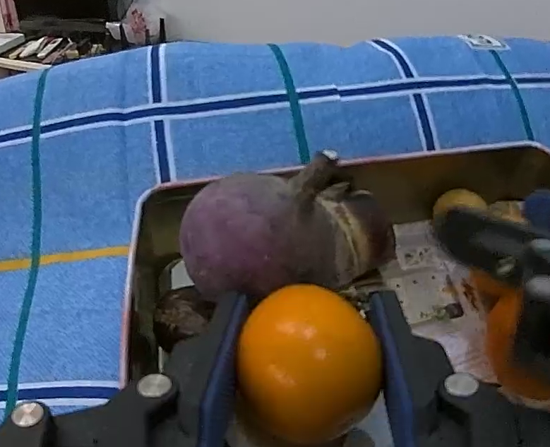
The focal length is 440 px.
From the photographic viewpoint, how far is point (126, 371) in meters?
0.114

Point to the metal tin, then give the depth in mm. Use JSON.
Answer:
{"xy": [132, 278], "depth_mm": 140}

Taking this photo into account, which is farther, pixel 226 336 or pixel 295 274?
pixel 295 274

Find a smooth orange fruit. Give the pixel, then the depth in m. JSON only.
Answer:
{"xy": [306, 363], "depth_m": 0.088}

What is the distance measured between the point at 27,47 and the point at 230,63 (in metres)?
1.877

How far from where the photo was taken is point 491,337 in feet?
0.472

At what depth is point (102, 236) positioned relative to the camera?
216 mm

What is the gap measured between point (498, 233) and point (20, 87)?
28.2cm

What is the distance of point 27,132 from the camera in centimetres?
22.9

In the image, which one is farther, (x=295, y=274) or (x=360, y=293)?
(x=360, y=293)

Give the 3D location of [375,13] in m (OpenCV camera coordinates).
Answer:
(0.282, -0.601, 1.112)

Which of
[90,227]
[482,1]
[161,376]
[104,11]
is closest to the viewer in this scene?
[161,376]

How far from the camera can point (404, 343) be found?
93mm

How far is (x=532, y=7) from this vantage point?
0.868m

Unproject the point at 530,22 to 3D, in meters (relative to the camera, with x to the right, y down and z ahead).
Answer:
(0.664, -0.521, 0.897)

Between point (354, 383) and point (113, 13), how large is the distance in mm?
1713

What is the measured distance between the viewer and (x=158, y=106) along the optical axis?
0.238 metres

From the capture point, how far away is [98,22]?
145.4 centimetres

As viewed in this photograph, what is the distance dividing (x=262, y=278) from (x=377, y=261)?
68 mm
